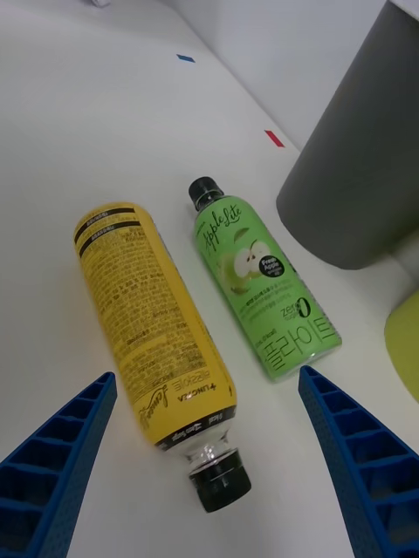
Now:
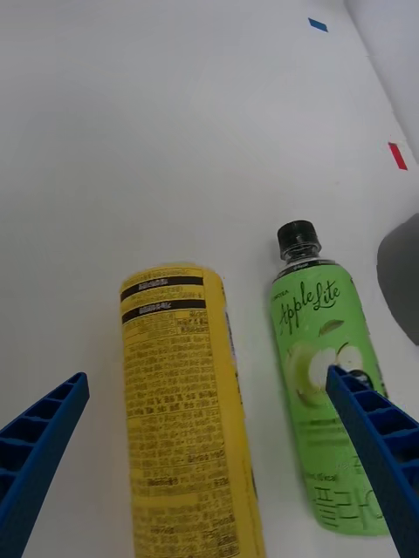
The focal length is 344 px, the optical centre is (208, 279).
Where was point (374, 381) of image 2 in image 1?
[281, 261]
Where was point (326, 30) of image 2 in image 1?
[193, 61]
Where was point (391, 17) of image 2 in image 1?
[240, 45]
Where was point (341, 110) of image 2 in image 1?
[221, 113]
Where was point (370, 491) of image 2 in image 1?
[298, 328]
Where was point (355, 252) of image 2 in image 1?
[258, 205]
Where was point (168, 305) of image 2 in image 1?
[112, 227]
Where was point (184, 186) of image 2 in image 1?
[107, 177]
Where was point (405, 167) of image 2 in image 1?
[282, 145]
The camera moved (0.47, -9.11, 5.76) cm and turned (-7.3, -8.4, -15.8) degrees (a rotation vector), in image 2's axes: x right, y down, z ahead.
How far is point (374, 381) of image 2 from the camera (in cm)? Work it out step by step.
Same point in image 1: (281, 261)
Lens distortion: small
With the camera's turn undone = (281, 261) rotated by (7.3, 8.4, 15.8) degrees = (345, 244)
Shift in y = 244 - 381 = -137 px
Pixels from centre = 244 - 279 = -35 px
Depth = (focal length · move down - pixels from centre · move ahead) / shift = (344 · (-9.11) - (-35) · 5.76) / (-137) = (-3133.84 - (-201.6)) / (-137) = -2932.24 / (-137) = 21.4 cm
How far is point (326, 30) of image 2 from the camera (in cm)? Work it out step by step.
Same point in image 1: (193, 61)
Lens distortion: too large to triangulate
Depth by eye ≈ 53.9 cm
